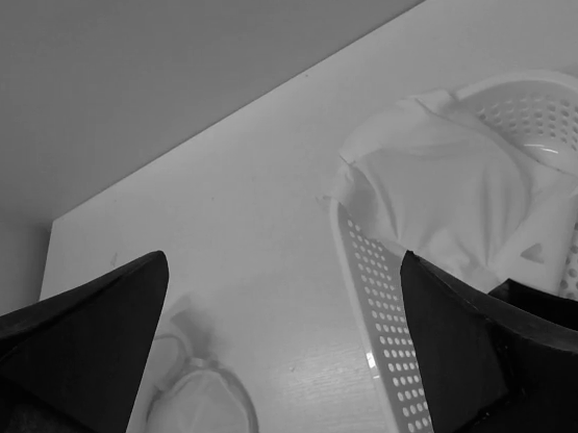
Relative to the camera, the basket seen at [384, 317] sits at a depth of 37.3 centimetres.
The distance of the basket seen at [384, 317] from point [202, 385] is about 27.5 centimetres.
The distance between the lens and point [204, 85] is 62.6 centimetres.
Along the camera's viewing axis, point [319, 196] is 52.7 centimetres out.
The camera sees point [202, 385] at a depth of 52.0 centimetres.
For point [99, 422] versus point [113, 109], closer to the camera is point [99, 422].
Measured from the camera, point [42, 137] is 69.1 centimetres away.
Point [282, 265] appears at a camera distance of 52.5 centimetres.
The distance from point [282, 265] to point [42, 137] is 48.2 centimetres.
